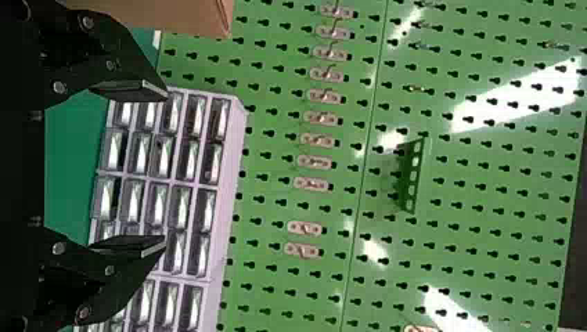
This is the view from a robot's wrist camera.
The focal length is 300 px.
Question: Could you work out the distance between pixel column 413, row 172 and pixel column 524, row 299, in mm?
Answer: 381 millimeters

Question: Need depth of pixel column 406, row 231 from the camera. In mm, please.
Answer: 667 millimeters

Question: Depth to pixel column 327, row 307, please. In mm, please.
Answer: 664 millimeters

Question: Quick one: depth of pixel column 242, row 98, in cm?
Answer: 66.8 centimeters

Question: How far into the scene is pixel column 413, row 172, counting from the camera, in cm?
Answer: 67.3 centimeters

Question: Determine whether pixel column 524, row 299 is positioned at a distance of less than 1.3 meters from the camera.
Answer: yep

